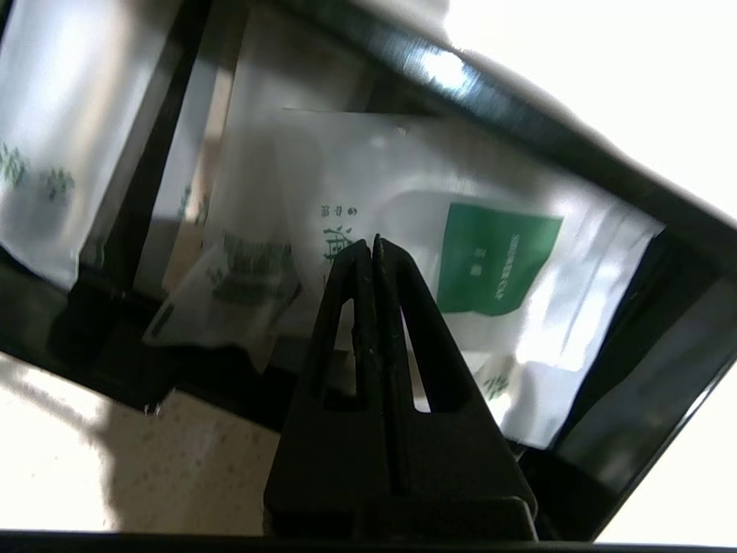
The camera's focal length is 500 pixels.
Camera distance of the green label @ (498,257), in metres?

0.140 metres

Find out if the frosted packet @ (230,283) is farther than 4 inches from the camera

Yep

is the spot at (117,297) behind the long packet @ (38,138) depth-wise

Yep

